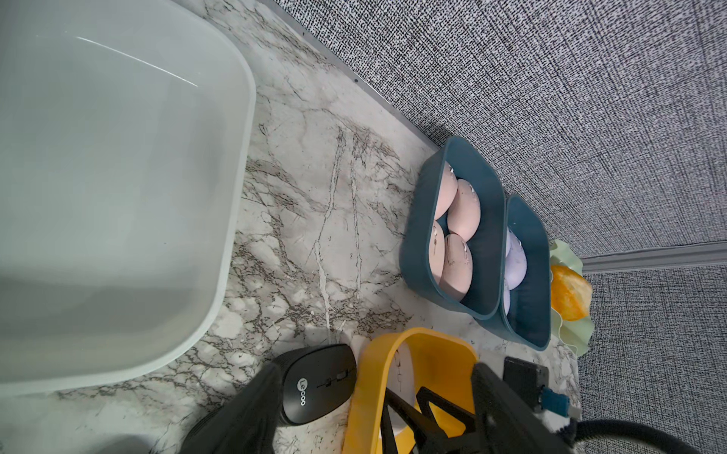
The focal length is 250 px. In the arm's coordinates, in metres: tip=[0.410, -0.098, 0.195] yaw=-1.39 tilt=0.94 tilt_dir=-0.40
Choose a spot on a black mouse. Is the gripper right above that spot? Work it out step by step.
Black mouse: at (319, 369)
Going straight down, the gripper lands at: (253, 334)
Gap right in the picture ≈ 0.055 m
Gap up in the picture ≈ -0.029 m
Picture right, in the arm's axes = (cos(yaw), sin(yaw)) = (cos(-1.39), sin(-1.39)) = (0.180, -0.984)
Picture up, in the arm's axes = (-sin(yaw), cos(yaw)) = (0.984, 0.180)
Move = gap right × picture right + gap up × picture up = 0.055 × (0.180, -0.984) + (-0.029) × (0.984, 0.180) = (-0.019, -0.059) m
Goal = tip + move = (0.410, -0.098) + (-0.019, -0.059) = (0.391, -0.157) m
Length of the move = √((-0.019)² + (-0.059)²) = 0.062 m
Lined up (within 0.02 m)? 0.062 ≥ 0.02, so no
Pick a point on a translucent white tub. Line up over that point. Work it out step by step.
Translucent white tub: at (127, 86)
Going straight down, the gripper lands at: (253, 334)
Gap right in the picture ≈ -0.122 m
Gap up in the picture ≈ 0.192 m
Picture right, in the arm's axes = (cos(yaw), sin(yaw)) = (cos(-1.39), sin(-1.39)) = (0.180, -0.984)
Picture up, in the arm's axes = (-sin(yaw), cos(yaw)) = (0.984, 0.180)
Move = gap right × picture right + gap up × picture up = -0.122 × (0.180, -0.984) + 0.192 × (0.984, 0.180) = (0.167, 0.155) m
Goal = tip + move = (0.410, -0.098) + (0.167, 0.155) = (0.577, 0.057) m
Length of the move = √(0.167² + 0.155²) = 0.228 m
Lined up to begin with (within 0.02 m)? 0.228 ≥ 0.02, so no
